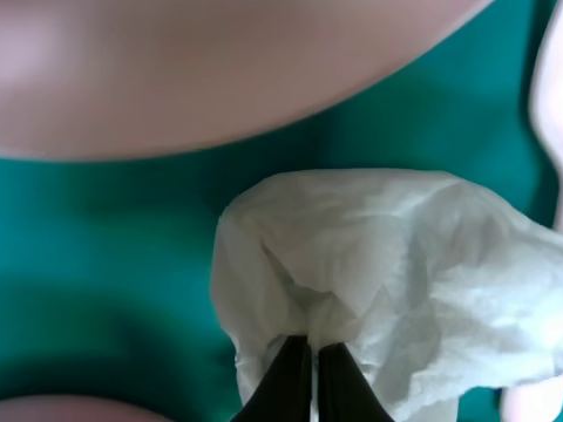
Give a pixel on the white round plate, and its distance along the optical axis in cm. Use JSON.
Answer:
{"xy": [174, 59], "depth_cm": 6.6}

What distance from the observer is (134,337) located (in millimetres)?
114

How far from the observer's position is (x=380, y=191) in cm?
8.6

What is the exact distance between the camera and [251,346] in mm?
97

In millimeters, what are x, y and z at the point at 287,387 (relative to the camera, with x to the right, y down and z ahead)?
(1, 30, 65)

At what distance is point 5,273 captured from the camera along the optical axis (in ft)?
0.337

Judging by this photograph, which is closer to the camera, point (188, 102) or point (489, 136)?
point (188, 102)

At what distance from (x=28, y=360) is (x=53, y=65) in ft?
0.305

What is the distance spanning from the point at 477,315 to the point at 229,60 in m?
0.083

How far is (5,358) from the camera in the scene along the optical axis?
117 mm

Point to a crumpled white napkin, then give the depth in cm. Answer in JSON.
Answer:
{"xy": [409, 281], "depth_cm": 9.3}

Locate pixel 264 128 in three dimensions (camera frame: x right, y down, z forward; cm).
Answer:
(-0.3, -1.3, 6.0)

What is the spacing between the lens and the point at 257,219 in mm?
90

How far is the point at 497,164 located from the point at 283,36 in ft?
0.197

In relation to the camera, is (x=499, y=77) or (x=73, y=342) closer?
(x=499, y=77)

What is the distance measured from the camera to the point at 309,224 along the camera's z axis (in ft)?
0.292

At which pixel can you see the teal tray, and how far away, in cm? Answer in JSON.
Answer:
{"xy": [79, 258], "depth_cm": 10.1}

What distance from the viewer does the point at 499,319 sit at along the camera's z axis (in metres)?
0.093

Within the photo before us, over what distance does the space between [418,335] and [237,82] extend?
7.6 cm

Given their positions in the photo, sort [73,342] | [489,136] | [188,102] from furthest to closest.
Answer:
[73,342] → [489,136] → [188,102]
